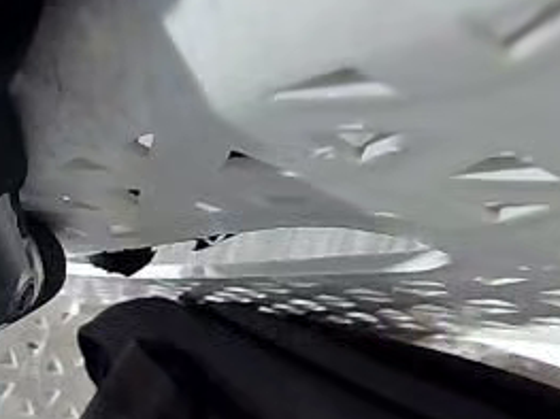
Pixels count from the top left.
depth order the point at (147, 164) vs the point at (369, 26) - farther ... point at (147, 164)
range the point at (424, 313) to the point at (369, 26) (centimetres) ... 13.2
the point at (346, 324) camera distance (centimetres) ... 21.3
distance between the point at (64, 218) and the point at (81, 222) (centimetres) ... 0.3
